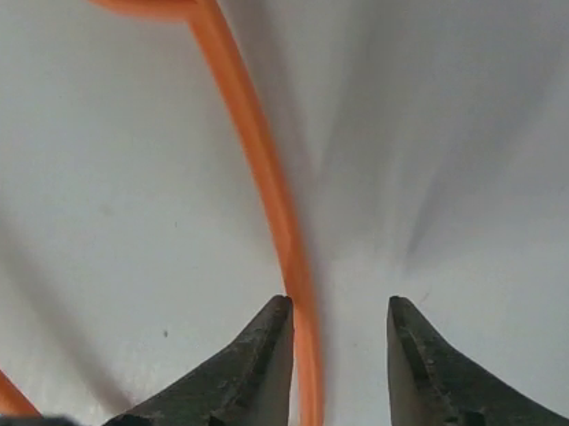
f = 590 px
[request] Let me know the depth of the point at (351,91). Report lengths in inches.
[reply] The distance between the lens and the point at (351,91) is 5.7 in.
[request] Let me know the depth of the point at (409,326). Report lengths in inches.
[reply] The distance between the lens and the point at (409,326) is 4.5 in.
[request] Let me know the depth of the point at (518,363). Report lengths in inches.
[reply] The distance between the lens and the point at (518,363) is 6.4 in.
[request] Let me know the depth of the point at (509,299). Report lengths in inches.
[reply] The distance between the lens and the point at (509,299) is 6.2 in.
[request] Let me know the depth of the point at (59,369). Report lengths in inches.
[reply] The distance between the lens and the point at (59,369) is 6.8 in.
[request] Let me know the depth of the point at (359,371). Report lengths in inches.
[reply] The distance between the lens and the point at (359,371) is 6.5 in.
